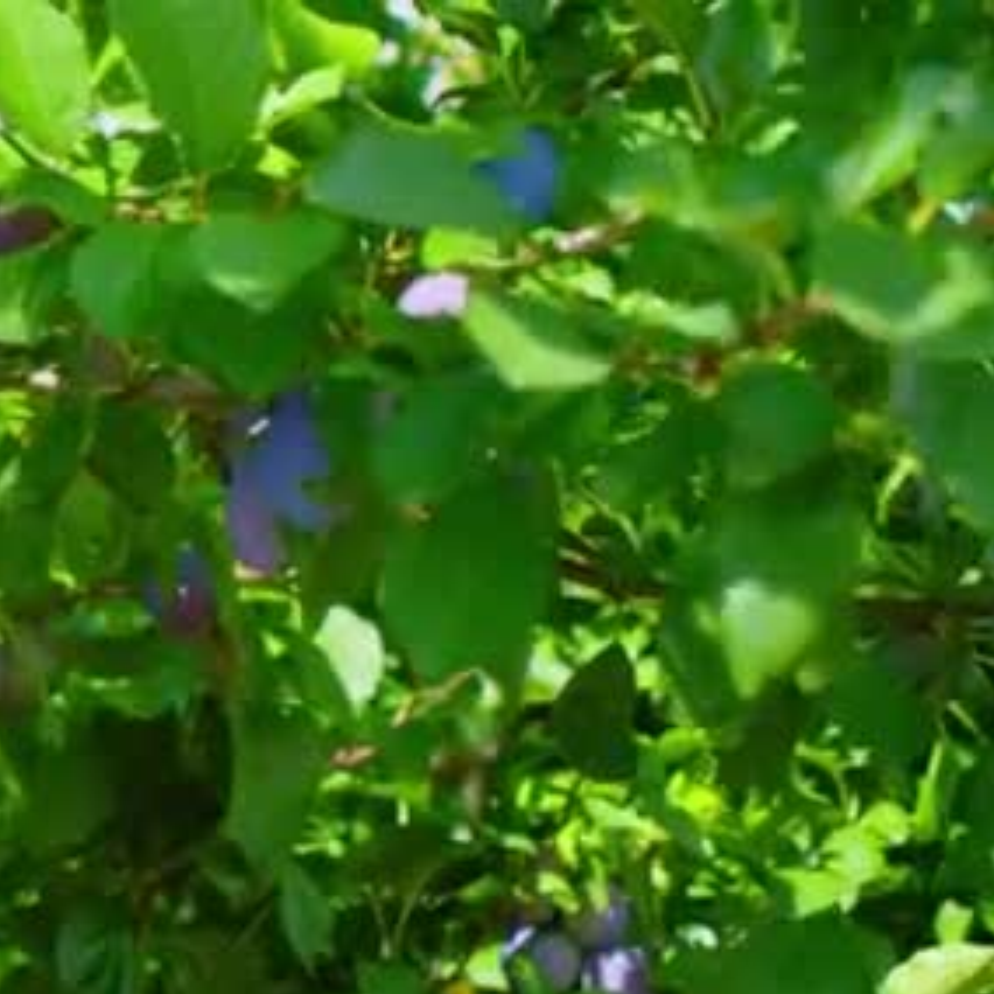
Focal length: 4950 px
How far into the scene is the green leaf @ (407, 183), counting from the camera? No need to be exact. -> That's 148 centimetres.
